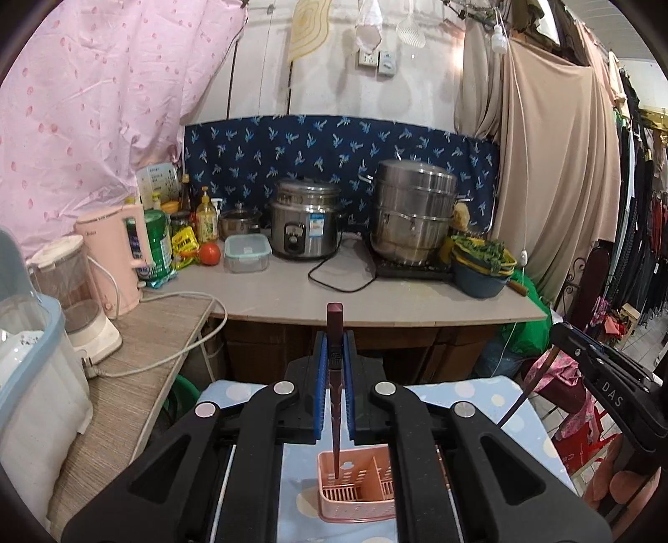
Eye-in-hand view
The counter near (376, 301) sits 69.2 centimeters from the camera.
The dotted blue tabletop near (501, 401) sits 40.7 centimeters from the camera.
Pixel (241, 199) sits 107.4 centimeters from the camera.
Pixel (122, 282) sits 44.7 centimeters from the camera.
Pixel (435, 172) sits 67.7 centimeters from the camera.
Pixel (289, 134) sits 93.0 centimeters from the camera.
